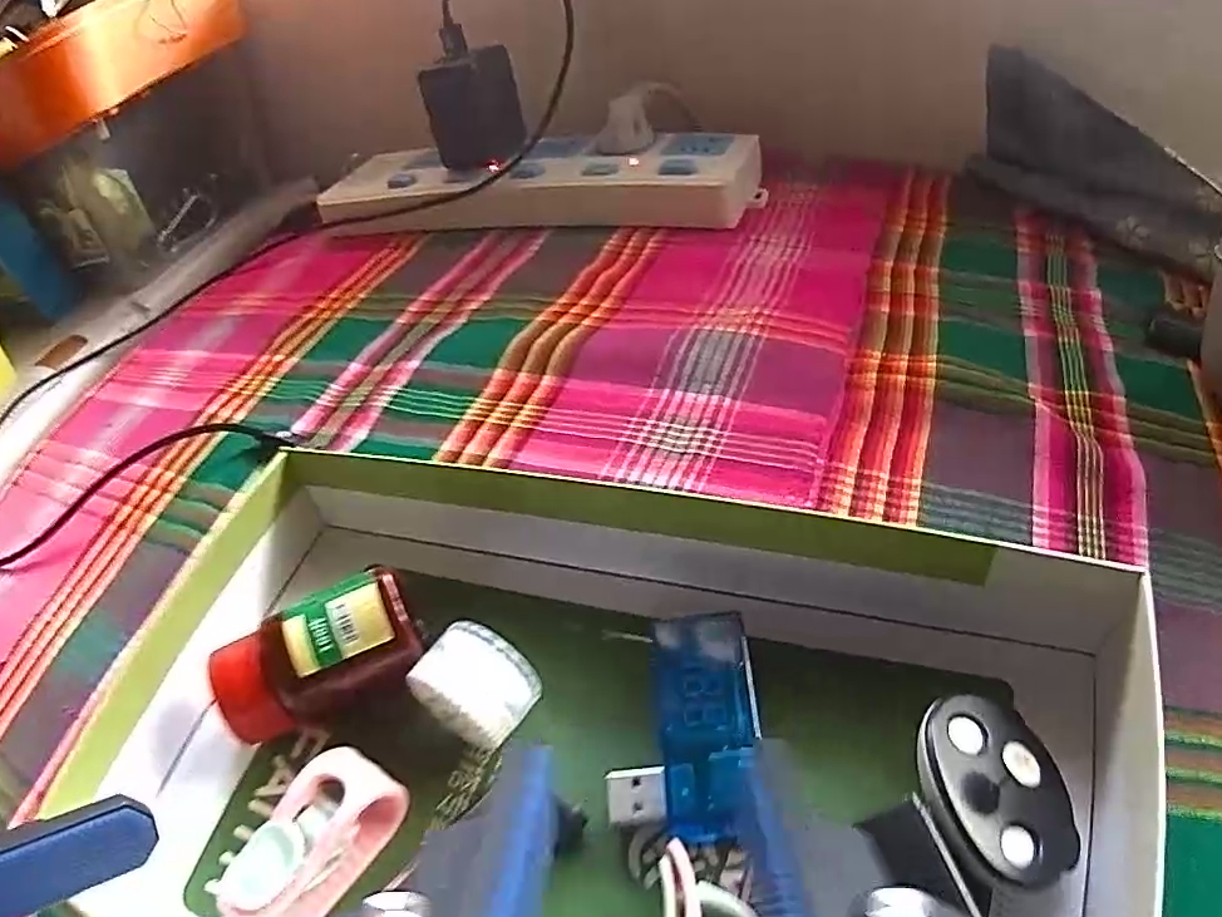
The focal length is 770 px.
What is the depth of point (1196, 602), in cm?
18.2
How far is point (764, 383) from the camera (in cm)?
26.1
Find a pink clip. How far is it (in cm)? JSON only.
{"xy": [311, 844], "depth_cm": 15.2}
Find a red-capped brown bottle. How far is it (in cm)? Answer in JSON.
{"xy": [324, 650], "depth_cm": 17.4}
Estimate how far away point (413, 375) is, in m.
0.293
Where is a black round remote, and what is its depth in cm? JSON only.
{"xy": [995, 800], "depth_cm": 13.7}
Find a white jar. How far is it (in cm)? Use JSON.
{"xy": [474, 681], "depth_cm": 16.7}
